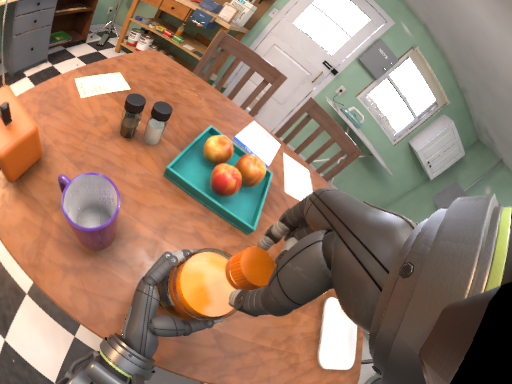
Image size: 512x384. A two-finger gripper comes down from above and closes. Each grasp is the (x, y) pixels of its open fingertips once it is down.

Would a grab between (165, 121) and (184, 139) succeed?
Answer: No

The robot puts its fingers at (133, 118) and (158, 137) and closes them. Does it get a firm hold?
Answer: No

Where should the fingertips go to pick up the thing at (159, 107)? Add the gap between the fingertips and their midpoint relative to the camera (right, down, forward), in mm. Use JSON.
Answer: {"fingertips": [[145, 114], [172, 123]], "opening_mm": 61, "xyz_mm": [-198, -149, 355]}

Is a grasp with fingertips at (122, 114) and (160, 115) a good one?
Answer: No

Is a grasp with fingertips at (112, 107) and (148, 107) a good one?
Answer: Yes

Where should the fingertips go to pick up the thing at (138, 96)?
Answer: [[118, 108], [146, 114]]

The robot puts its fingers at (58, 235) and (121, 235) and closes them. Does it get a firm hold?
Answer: No

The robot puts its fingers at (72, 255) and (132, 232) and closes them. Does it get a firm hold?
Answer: No

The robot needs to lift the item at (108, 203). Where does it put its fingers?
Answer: [[70, 233], [120, 223]]

